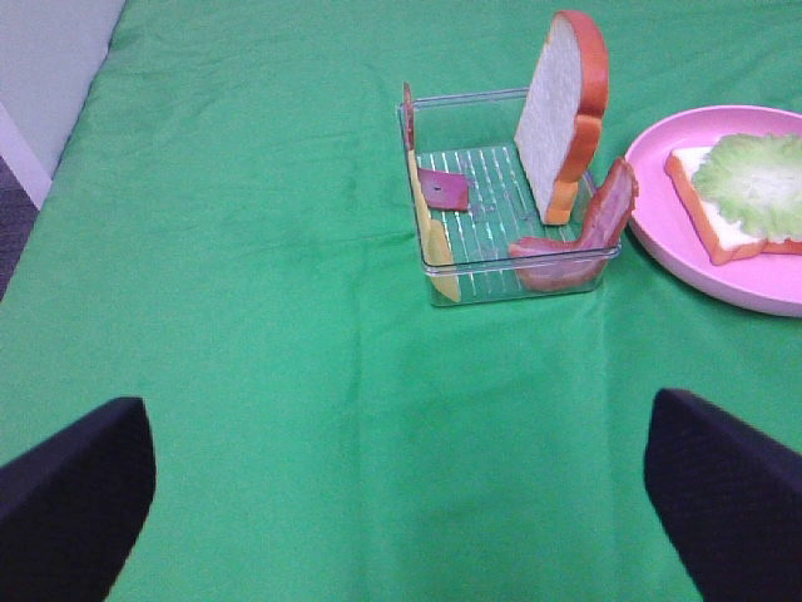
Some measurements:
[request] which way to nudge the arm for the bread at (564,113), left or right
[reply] right
